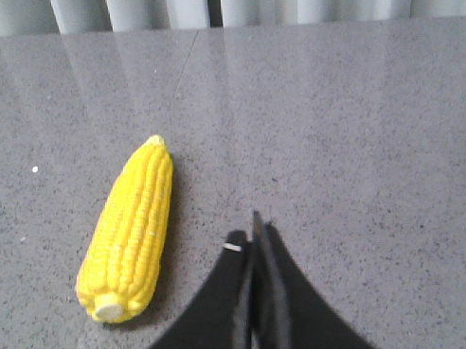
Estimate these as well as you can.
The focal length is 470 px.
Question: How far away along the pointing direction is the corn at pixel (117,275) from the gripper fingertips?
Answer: about 14.3 cm

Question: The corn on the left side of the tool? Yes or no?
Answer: yes

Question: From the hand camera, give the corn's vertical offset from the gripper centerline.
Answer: down: 11.1 cm

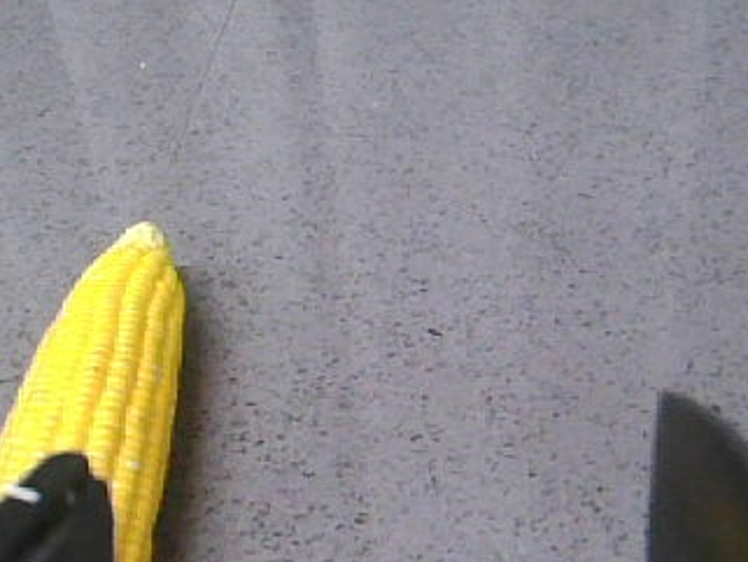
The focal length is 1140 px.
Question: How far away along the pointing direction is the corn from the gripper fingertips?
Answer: about 19.6 cm

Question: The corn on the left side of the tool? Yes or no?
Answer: yes

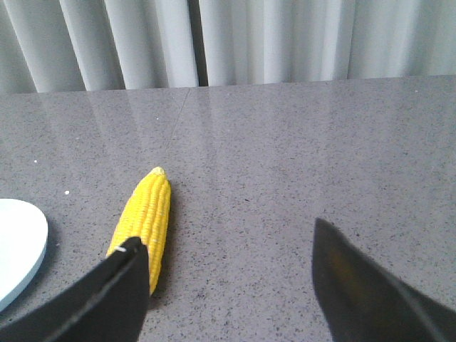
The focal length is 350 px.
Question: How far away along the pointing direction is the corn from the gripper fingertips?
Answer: about 19.5 cm

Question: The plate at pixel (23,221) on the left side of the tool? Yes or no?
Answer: yes

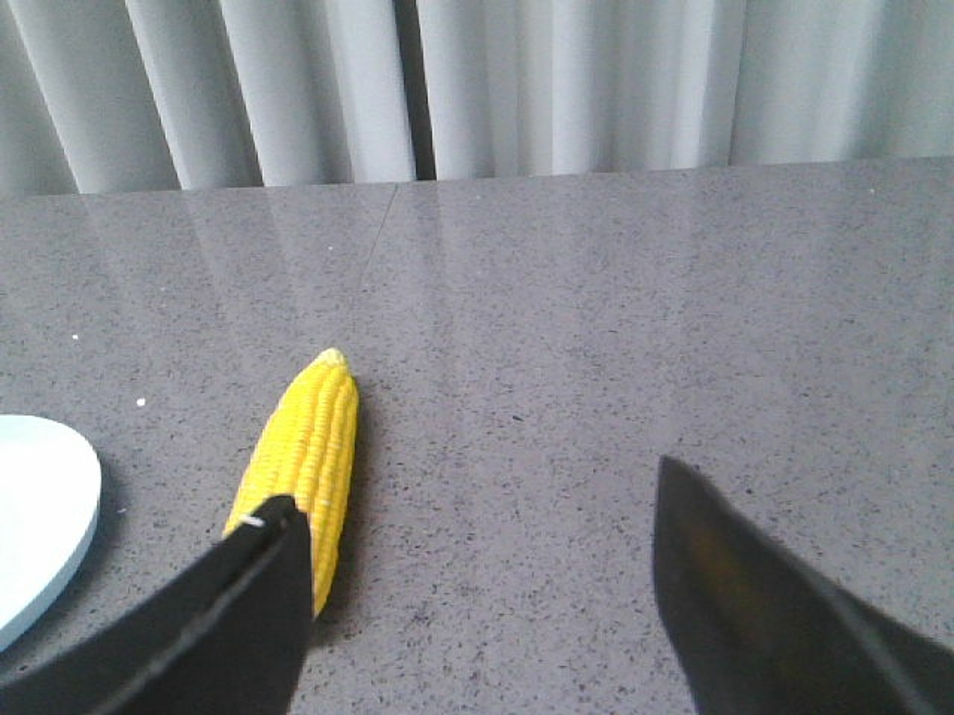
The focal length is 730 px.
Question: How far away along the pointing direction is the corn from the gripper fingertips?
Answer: about 19.7 cm

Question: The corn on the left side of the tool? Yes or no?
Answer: yes

